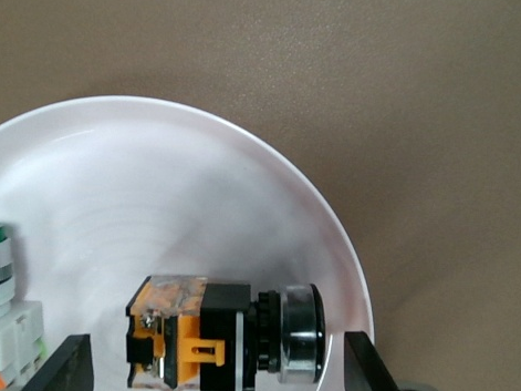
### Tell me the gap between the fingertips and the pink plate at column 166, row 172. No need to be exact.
3 inches

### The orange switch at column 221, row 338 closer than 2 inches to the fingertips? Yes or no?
Yes

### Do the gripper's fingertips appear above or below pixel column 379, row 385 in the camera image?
Above

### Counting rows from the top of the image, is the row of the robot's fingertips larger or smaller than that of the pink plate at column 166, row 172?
Larger

